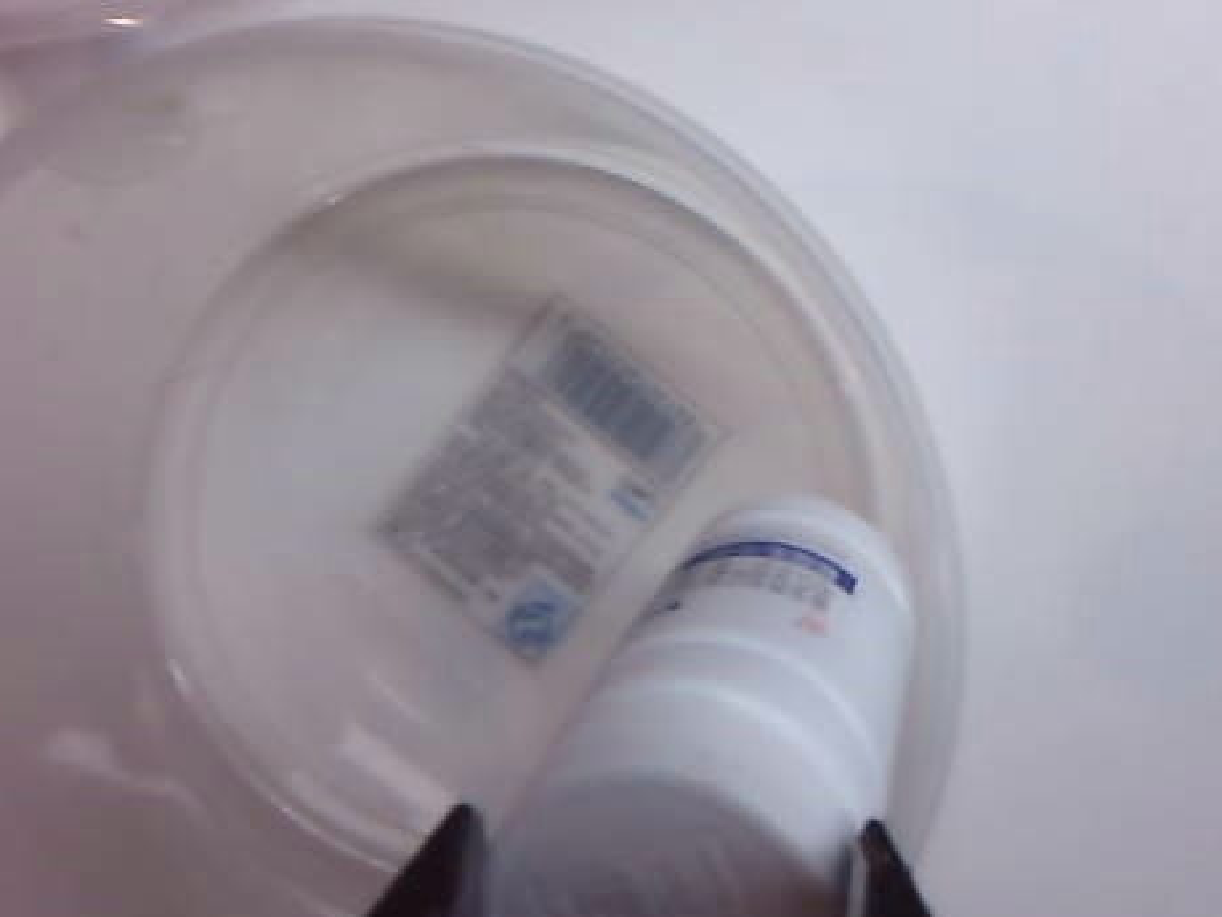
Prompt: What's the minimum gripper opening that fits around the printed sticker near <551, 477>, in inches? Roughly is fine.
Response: roughly 2 inches

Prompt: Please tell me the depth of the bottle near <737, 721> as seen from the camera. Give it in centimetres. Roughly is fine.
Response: roughly 11 centimetres

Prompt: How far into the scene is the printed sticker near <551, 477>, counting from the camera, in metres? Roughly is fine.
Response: roughly 0.23 metres

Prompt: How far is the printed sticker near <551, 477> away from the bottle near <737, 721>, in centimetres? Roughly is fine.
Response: roughly 13 centimetres

